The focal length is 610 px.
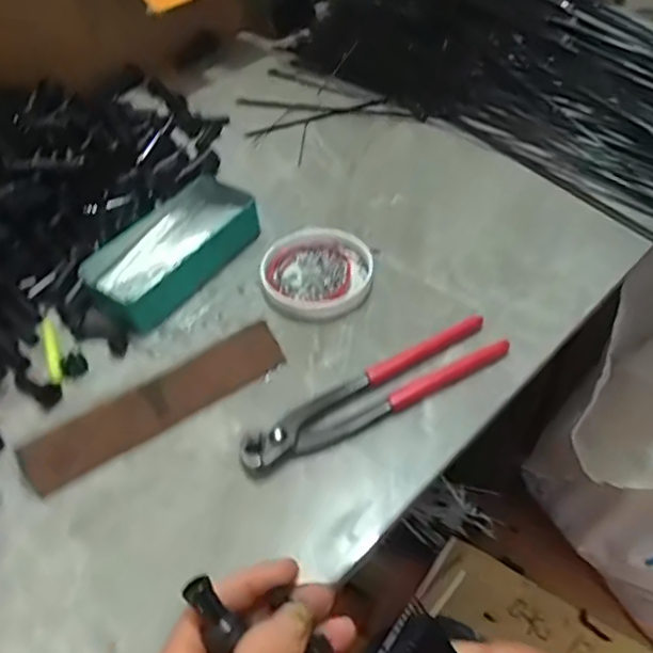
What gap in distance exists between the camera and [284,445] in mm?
383

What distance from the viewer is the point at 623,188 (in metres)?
0.559

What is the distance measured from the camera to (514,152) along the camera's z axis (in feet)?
2.020

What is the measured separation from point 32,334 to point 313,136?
1.150 ft

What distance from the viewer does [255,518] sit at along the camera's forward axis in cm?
36.6

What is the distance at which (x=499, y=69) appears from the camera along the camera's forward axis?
67.4cm

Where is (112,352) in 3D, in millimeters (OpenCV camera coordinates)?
(-161, 20, 458)

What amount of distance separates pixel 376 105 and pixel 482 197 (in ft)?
0.632

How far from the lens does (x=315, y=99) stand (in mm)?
728

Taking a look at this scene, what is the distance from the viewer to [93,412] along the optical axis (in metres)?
0.397

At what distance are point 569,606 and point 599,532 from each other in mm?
165

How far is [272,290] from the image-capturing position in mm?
478

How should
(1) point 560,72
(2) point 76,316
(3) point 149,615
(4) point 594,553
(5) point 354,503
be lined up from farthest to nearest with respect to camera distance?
(4) point 594,553 > (1) point 560,72 > (2) point 76,316 > (5) point 354,503 > (3) point 149,615

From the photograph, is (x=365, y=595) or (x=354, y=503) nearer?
(x=354, y=503)

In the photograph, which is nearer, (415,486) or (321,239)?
(415,486)

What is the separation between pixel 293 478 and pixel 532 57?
1.745ft

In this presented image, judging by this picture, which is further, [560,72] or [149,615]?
[560,72]

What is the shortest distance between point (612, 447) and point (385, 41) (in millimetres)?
573

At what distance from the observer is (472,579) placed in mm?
1086

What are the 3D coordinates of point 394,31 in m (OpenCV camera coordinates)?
(0.082, -0.357, 0.735)

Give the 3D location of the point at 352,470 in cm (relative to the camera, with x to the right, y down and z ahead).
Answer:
(1.6, 9.0, 38.3)

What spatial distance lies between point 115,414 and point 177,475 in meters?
0.059

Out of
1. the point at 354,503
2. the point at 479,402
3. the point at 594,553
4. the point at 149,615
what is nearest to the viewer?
the point at 149,615
